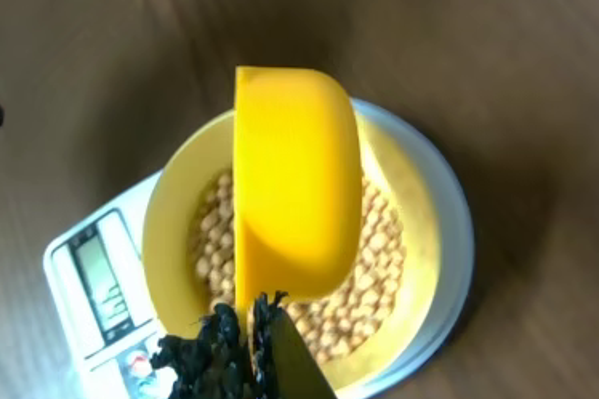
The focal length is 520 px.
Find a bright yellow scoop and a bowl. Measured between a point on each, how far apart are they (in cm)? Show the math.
Bright yellow scoop: at (295, 130), depth ≈ 12.2 cm
Bowl: at (202, 156), depth ≈ 23.1 cm
Gap in the image plane ≈ 2.8 cm
Depth gap = 23.1 - 12.2 = 10.9 cm
Total distance = sqrt(gap in the image plane^2 + depth gap^2) = sqrt(2.8^2 + 10.9^2) = 11.3 cm
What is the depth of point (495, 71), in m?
0.280
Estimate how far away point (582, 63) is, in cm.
26.8
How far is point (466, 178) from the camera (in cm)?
26.8
